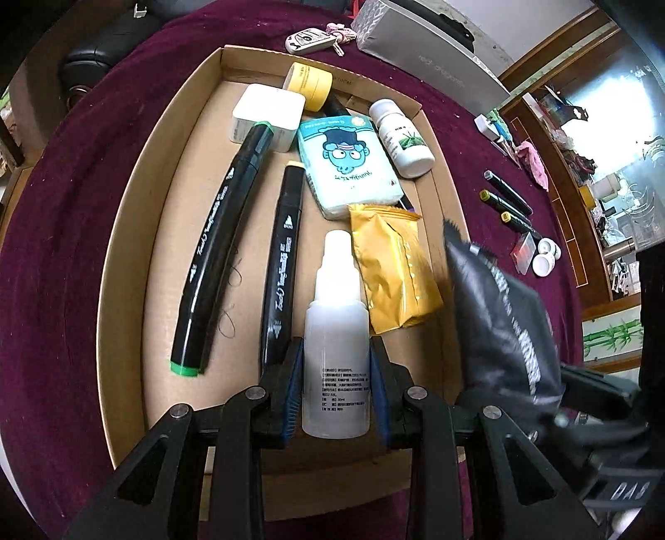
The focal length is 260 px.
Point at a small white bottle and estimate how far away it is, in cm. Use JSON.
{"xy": [336, 383], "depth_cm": 9.9}
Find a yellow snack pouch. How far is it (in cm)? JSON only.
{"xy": [398, 278], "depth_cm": 12.8}
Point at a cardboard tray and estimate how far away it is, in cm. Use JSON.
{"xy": [185, 156], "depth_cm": 13.0}
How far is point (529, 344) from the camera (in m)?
0.08
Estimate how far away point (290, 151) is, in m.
0.16
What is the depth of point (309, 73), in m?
0.15
